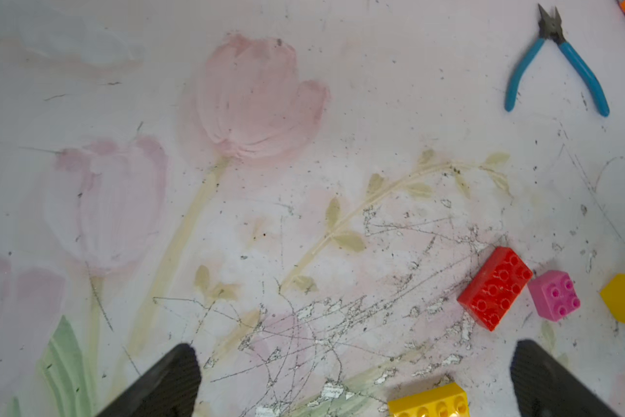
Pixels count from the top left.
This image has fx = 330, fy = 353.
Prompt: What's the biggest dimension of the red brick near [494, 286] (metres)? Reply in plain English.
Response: The length of the red brick near [494, 286] is about 0.064 metres.

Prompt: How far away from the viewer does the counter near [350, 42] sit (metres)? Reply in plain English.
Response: The camera is separated from the counter near [350, 42] by 0.309 metres.

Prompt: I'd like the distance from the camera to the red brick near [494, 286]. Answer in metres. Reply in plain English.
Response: The depth of the red brick near [494, 286] is 0.283 metres.

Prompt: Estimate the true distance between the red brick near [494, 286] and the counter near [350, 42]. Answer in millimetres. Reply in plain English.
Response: From the red brick near [494, 286] to the counter near [350, 42] it is 243 millimetres.

